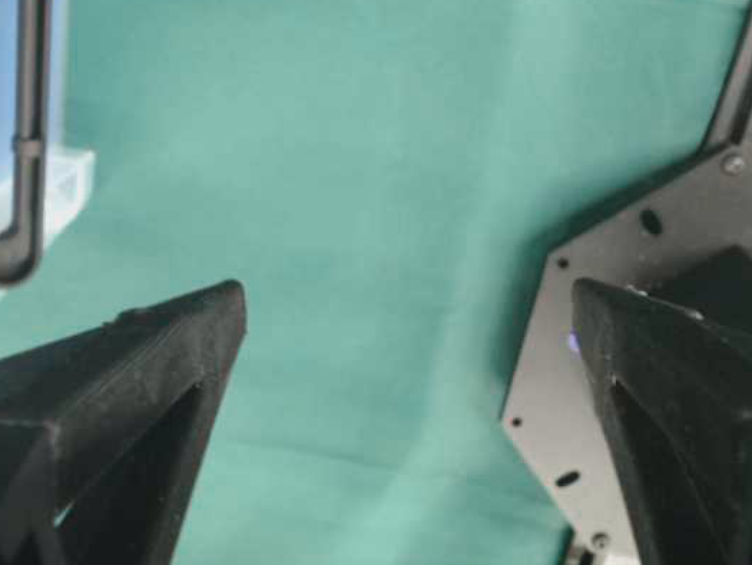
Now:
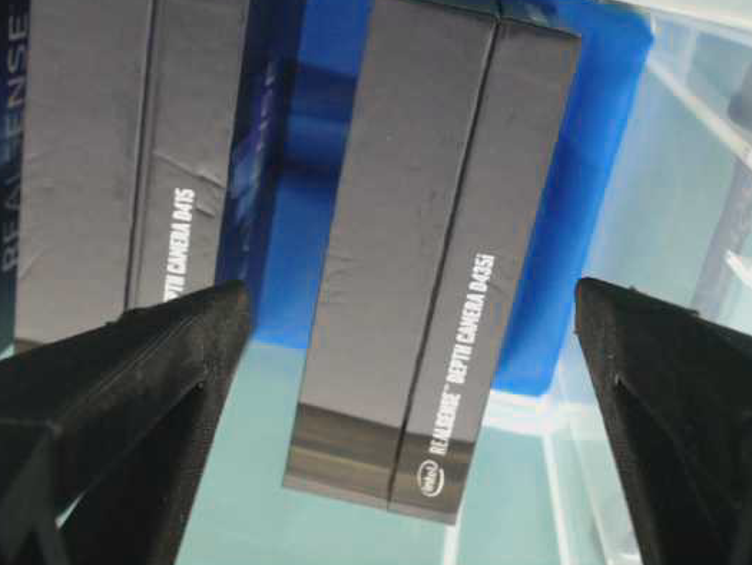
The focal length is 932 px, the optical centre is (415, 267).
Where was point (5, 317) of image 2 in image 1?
out of view
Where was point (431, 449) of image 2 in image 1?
out of view
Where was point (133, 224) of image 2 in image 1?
out of view
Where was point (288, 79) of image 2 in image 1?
out of view
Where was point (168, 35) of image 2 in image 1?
out of view
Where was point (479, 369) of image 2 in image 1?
out of view
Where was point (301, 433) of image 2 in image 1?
out of view
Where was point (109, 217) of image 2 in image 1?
out of view
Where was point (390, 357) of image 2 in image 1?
out of view
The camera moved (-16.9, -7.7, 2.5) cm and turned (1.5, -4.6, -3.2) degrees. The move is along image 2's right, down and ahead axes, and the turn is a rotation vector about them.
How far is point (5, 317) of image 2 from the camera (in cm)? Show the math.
In image 1: out of view, so can't triangulate
Estimated depth ≈ 29.6 cm
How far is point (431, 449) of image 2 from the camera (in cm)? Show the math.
In image 1: out of view, so can't triangulate
Estimated depth ≈ 27.0 cm
